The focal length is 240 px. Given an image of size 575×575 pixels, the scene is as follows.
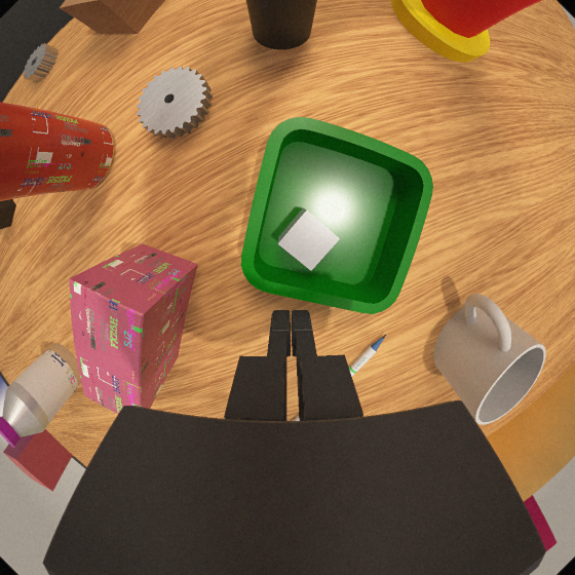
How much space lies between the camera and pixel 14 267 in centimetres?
15.5

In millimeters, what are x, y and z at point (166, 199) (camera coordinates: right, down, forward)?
(-82, -60, 145)

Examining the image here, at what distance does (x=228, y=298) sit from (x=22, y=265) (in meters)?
0.254

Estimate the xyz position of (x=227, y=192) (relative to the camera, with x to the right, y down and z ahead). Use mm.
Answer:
(-38, -61, 146)

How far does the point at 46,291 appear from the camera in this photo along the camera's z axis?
166 mm

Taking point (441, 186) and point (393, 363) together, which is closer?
point (441, 186)

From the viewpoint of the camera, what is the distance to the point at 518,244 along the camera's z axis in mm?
159

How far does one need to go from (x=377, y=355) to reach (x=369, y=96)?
201 mm

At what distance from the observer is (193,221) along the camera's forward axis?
152 mm

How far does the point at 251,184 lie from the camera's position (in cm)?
14.4

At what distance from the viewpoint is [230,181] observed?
143 millimetres

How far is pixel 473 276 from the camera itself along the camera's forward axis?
0.557ft

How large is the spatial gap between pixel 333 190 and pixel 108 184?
16.4cm

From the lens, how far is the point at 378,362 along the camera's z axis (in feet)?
0.647

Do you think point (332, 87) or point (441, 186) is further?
point (441, 186)

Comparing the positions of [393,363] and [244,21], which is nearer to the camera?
[244,21]

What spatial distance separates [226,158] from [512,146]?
245mm
